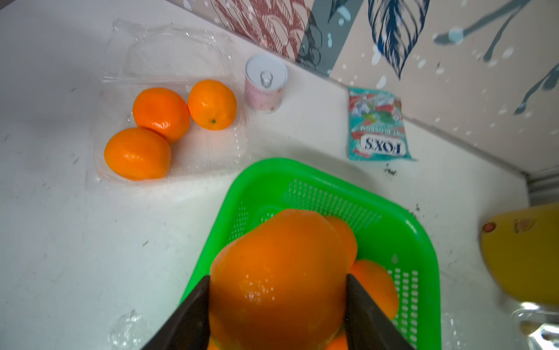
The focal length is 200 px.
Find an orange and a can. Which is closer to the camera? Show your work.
Orange: at (160, 110), depth: about 27.4 cm
Can: at (265, 68), depth: about 34.1 cm
Comparison: 27.4 < 34.1
Closer: orange
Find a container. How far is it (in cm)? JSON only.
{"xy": [278, 184], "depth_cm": 26.3}
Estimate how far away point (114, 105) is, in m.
0.329
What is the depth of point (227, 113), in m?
0.307
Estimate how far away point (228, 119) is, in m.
0.316
